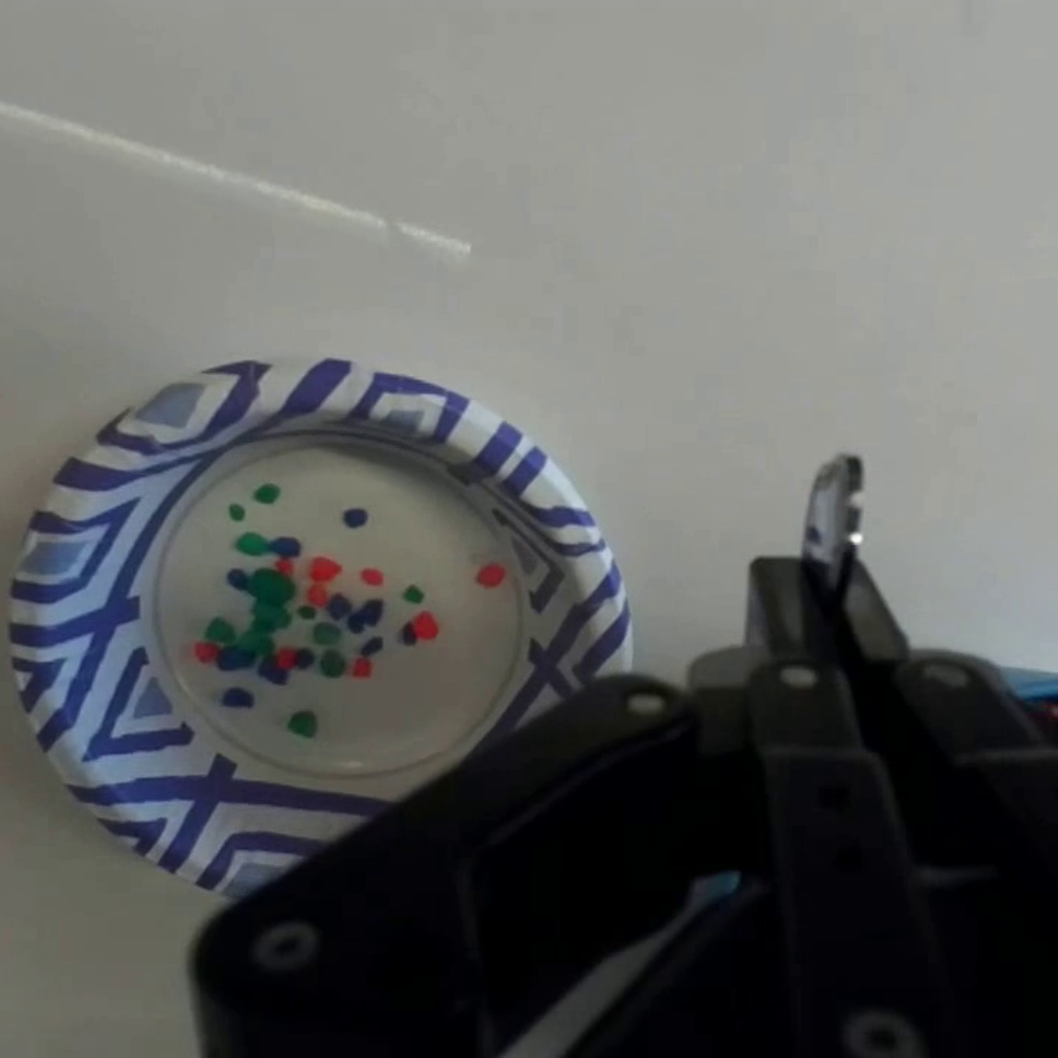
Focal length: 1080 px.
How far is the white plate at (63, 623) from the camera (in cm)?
26.4
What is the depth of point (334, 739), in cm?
30.7
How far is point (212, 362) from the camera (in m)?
0.275
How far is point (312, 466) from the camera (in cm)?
28.0
